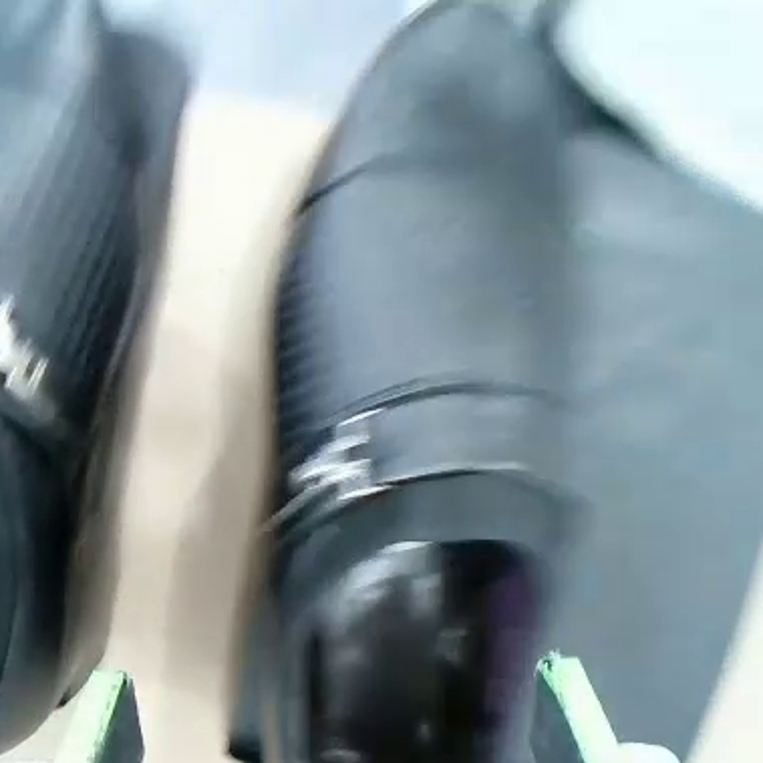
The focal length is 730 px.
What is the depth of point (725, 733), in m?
0.354
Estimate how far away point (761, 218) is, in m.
0.244
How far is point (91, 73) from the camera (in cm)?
20.7
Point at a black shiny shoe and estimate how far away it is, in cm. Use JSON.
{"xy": [425, 315], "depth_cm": 18.7}
